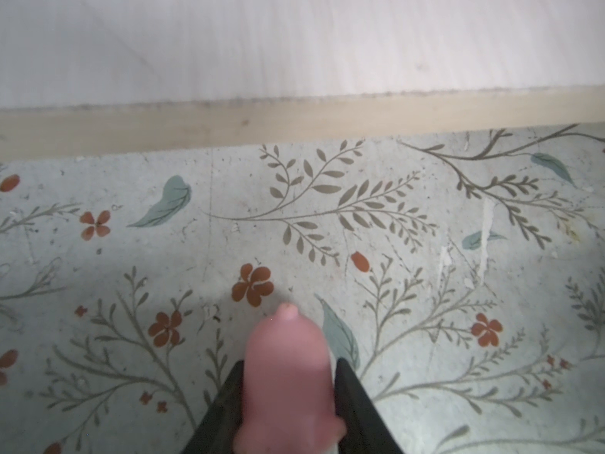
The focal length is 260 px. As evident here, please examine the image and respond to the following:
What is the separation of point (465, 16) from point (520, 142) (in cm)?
11.1

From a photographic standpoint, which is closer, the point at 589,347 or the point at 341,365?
the point at 341,365

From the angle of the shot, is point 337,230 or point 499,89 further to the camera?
point 337,230

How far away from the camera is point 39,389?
0.09 meters

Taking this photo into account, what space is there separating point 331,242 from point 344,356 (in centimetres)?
4.4

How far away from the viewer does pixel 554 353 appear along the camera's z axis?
122 mm

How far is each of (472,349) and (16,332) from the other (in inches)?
7.05

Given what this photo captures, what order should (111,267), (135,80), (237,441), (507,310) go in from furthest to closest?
(507,310)
(111,267)
(237,441)
(135,80)

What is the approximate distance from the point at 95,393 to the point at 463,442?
0.14m

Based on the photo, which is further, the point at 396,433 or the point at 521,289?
the point at 521,289

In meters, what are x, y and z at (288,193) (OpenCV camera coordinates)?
(-0.007, -0.014, 0.119)

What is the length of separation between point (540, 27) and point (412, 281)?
0.09m

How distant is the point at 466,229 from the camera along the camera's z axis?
0.426 ft

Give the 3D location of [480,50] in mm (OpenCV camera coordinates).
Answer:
(45, -41, 67)

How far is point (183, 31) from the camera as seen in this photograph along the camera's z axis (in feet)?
0.18

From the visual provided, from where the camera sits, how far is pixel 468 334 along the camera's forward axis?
11.8 cm

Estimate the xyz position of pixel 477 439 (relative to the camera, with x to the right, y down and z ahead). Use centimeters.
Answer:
(7.0, 8.0, 10.8)

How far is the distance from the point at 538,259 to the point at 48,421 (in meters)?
0.21

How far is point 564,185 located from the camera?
0.479 ft

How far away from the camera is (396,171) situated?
13.1cm

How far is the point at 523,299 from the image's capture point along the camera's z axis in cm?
12.6

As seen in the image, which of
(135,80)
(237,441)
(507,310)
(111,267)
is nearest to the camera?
(135,80)

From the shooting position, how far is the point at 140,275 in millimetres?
101
